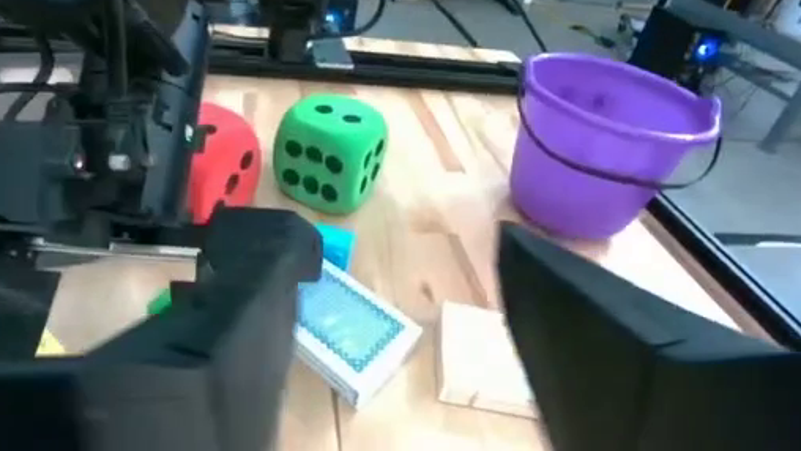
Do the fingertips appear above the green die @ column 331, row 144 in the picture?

No

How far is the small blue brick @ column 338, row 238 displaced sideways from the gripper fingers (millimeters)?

Left 26 mm

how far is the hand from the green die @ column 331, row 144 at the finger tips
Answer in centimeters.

~31.0 cm

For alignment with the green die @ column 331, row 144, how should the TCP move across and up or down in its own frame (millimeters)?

Left 32 mm, down 76 mm

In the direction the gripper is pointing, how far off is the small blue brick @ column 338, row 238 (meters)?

~0.238 m

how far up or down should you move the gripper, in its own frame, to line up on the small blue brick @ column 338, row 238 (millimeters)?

Down 128 mm

